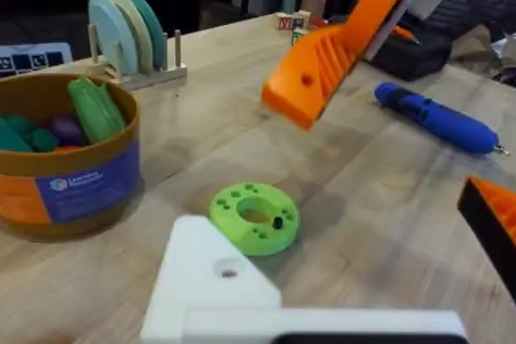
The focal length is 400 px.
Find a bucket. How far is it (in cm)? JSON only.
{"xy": [57, 193], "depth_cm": 30.6}
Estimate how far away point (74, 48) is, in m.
1.600
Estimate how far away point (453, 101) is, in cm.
75.1
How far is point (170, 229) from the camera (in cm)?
37.4
